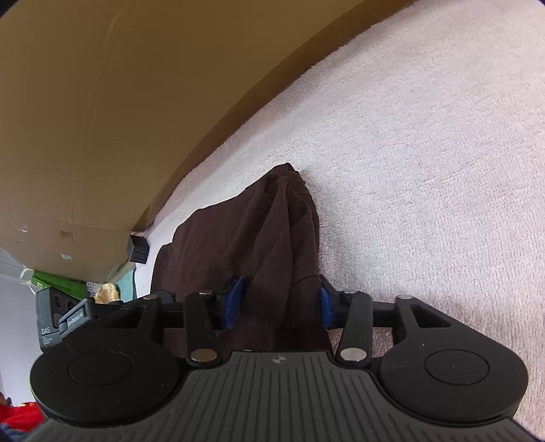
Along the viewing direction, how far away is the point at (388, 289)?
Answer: roughly 147 millimeters
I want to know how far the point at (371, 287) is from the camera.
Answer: roughly 155 millimeters
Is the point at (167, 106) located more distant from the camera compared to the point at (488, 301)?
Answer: yes
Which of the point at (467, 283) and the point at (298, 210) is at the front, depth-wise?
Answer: the point at (467, 283)
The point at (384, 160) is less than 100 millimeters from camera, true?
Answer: no
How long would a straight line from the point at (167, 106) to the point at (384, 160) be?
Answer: roughly 227 millimeters
